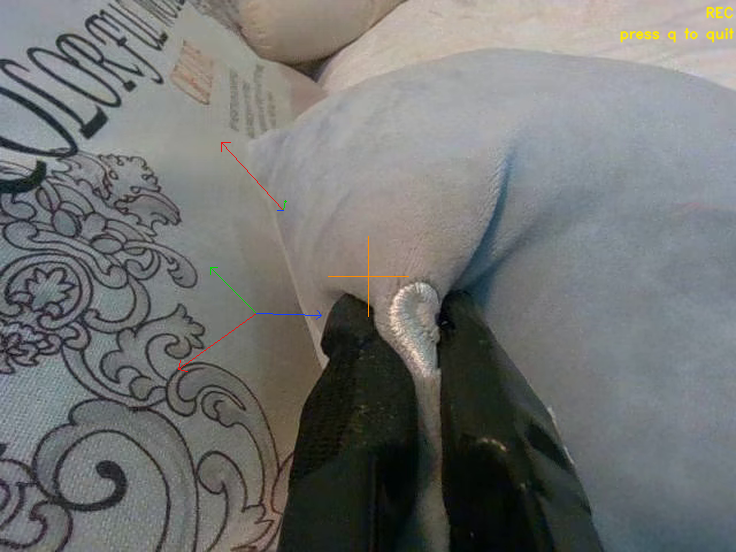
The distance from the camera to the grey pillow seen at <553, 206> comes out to 4.3 inches.
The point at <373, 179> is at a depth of 4.3 inches.
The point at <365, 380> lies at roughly 2.7 inches from the camera.
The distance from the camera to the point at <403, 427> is 2.5 inches.
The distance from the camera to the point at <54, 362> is 6.0 inches.
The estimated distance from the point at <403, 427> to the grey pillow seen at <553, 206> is 2.7 inches.
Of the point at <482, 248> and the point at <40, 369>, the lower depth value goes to the point at <482, 248>.
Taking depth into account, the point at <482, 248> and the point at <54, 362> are 5.6 inches apart.
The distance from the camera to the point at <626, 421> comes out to 3.6 inches.
